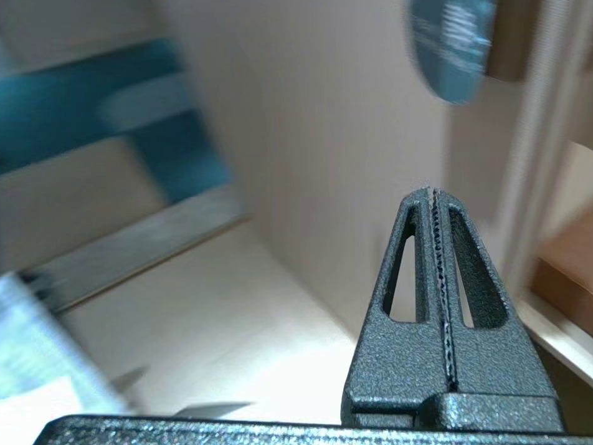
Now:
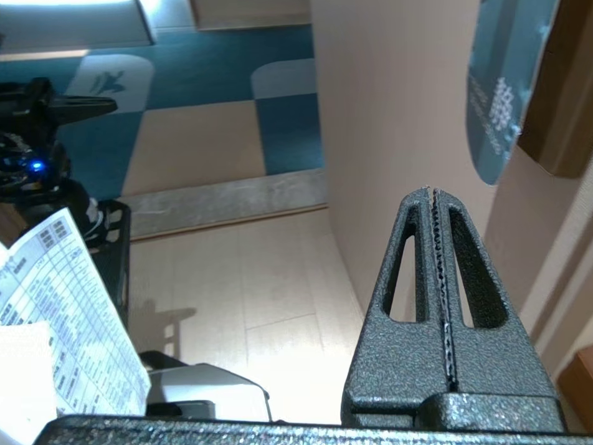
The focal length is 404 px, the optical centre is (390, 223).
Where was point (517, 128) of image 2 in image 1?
[485, 41]
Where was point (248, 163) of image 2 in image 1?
[143, 201]
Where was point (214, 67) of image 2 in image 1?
[58, 111]
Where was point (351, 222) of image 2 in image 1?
[284, 220]
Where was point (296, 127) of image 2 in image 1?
[181, 150]
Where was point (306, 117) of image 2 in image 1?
[189, 137]
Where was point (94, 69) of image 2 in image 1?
out of view
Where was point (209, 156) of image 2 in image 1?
[94, 207]
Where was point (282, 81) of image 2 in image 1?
[146, 107]
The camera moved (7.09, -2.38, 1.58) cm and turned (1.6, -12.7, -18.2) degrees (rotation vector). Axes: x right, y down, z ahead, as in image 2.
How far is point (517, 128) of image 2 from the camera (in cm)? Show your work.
Same point in image 1: (485, 41)
Lens distortion: small
Corrected for the turn = (485, 41) rotated by (-1.6, 12.7, 18.2) degrees = (640, 94)
Disparity in x = 640 - 517 = 123 px
Pixels from centre = 640 - 390 = 250 px
Depth = (focal length × move right - pixels from centre × move ahead) / disparity = (404 × 7.09 - 250 × 1.58) / 123 = (2864.36 - 395) / 123 = 2469.36 / 123 = 20.1 cm
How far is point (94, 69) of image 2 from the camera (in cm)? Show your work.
Same point in image 1: out of view, so can't triangulate
Depth ≈ 244.0 cm
